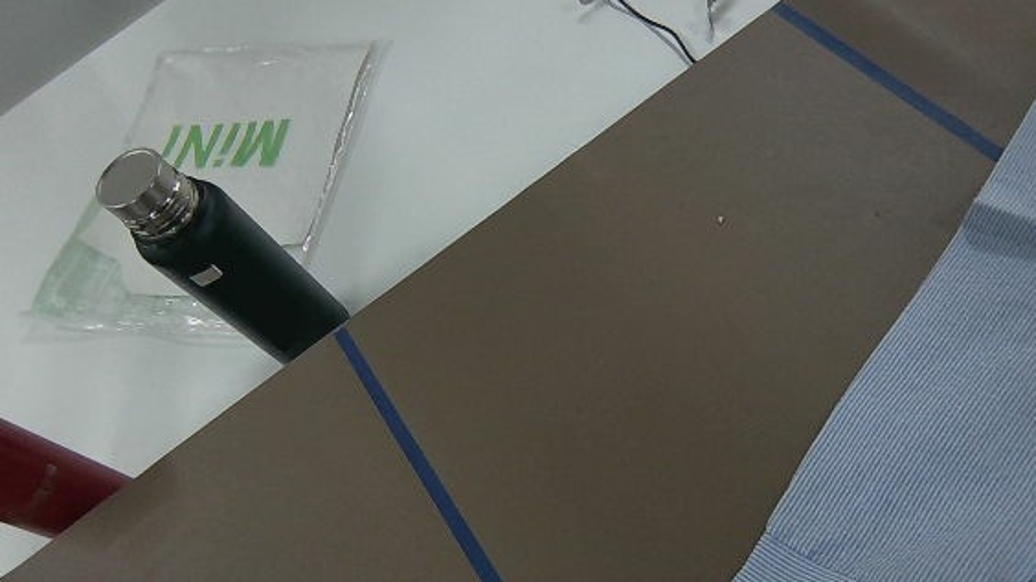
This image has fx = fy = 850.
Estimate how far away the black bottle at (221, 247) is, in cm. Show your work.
Actual span ≈ 6.6 cm
Edges: (184, 288), (249, 218)
Span in pixels = √((249 - 184)² + (288 - 218)²) = 96 px
Distance from the camera = focal length · actual span / span in pixels = 850 · 6.6 / 96 = 58.4 cm
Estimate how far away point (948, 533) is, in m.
0.433
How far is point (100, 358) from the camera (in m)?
0.802
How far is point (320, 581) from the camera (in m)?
0.523
